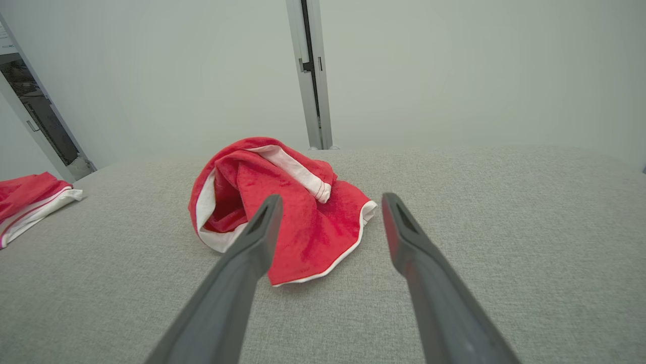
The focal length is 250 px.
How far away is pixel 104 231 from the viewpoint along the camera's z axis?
13.00 inches

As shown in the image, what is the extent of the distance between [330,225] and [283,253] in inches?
2.79

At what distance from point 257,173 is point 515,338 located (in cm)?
25.1

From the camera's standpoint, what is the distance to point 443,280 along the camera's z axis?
0.220 feet

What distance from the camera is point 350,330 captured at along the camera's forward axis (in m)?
0.193

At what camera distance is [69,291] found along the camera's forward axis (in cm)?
25.6

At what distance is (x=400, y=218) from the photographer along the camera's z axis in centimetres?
9.3

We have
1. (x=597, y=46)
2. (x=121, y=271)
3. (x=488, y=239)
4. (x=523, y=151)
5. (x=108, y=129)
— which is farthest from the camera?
(x=108, y=129)

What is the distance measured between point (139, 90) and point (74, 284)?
755mm

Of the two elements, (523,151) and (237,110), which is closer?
(523,151)

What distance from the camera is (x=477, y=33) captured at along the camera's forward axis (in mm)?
573

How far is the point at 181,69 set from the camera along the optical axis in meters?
0.742

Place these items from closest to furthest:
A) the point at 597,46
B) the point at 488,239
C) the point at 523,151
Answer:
the point at 488,239 → the point at 523,151 → the point at 597,46

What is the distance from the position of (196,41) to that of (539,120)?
3.163 feet

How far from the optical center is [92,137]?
943 millimetres

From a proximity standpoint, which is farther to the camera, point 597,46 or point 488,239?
point 597,46

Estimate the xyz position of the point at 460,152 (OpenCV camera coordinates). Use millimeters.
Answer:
(229, -48, 413)

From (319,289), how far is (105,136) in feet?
3.673

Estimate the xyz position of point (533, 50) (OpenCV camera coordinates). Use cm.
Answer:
(50.0, -31.1, 57.0)

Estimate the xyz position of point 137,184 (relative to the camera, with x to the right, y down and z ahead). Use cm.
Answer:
(-33.3, 0.5, 43.9)

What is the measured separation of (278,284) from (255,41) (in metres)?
0.671

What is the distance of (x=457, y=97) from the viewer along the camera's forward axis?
654 mm

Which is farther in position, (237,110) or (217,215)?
(237,110)
